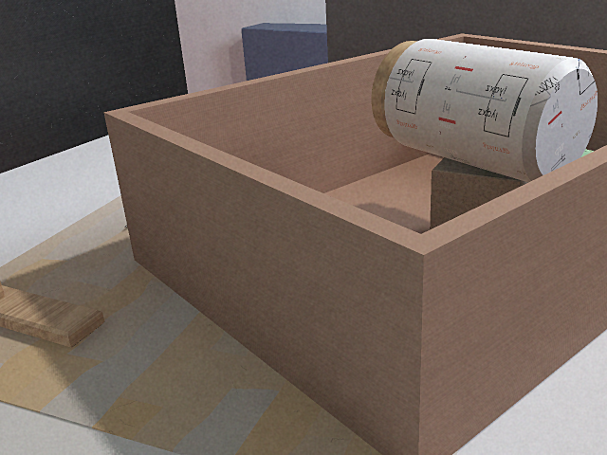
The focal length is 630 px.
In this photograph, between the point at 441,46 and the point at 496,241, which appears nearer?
the point at 496,241

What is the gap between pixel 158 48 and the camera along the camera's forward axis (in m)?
1.062

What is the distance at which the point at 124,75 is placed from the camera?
3.331 feet

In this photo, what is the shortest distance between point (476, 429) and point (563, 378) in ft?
0.235

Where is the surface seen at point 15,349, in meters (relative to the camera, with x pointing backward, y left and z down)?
(-0.405, 0.182, 0.077)

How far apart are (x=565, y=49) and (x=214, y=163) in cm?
38.8

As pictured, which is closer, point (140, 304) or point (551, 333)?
point (551, 333)

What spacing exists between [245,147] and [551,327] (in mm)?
290

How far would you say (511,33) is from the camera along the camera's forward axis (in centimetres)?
101.9

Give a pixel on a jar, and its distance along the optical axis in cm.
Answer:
(487,105), 40.5 cm

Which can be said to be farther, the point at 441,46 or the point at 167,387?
the point at 441,46

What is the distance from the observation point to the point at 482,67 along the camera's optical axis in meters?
0.417

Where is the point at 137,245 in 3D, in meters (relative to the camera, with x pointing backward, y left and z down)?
(-0.486, 0.127, 0.014)

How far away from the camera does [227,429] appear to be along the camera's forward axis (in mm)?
327

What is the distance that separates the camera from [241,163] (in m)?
0.338

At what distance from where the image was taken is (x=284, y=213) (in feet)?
0.999

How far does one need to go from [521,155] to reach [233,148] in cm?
23.0

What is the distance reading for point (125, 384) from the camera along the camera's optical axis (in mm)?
366
